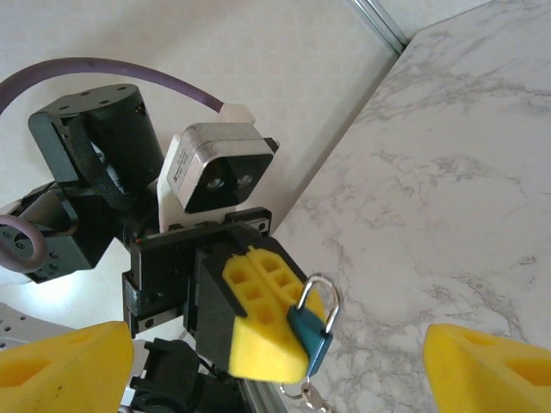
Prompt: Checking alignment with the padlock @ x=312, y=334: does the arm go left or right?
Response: right

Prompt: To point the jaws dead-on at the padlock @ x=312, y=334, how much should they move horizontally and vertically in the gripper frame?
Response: right: 1.5 cm, down: 4.3 cm

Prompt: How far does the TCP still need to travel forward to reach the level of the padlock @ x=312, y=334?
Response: 4.5 cm

